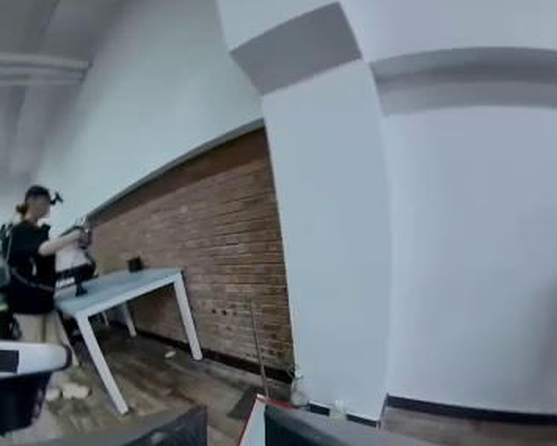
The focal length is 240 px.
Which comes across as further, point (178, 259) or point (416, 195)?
point (178, 259)

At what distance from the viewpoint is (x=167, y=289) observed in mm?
1699

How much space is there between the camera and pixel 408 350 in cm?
90.7

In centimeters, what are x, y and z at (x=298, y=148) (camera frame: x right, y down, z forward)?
(7.8, -27.7, 91.4)

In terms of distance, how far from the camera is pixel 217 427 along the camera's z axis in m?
0.873

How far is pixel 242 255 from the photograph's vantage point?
131.9 cm

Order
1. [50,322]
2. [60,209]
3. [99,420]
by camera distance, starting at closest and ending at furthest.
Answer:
[99,420]
[50,322]
[60,209]

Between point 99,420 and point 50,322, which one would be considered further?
point 50,322

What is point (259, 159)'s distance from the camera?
1216 millimetres

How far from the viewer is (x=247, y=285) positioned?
1.323 m

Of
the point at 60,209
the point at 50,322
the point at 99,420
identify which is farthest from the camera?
the point at 60,209

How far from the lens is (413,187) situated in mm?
893

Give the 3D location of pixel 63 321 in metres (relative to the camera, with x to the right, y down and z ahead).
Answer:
(-2.164, 0.861, 1.654)

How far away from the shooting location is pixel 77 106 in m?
1.915

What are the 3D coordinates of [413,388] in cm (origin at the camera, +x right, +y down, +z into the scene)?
(68.0, 72.3, 89.2)

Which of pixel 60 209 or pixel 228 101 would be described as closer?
pixel 228 101

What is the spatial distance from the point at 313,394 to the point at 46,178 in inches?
174.32

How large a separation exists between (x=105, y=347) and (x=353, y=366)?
239.4cm

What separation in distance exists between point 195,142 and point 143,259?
3.834 ft

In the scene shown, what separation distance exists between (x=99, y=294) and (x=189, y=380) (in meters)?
0.846

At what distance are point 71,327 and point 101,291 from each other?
4.054 ft

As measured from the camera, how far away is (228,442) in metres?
0.783

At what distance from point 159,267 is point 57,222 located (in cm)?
249.5
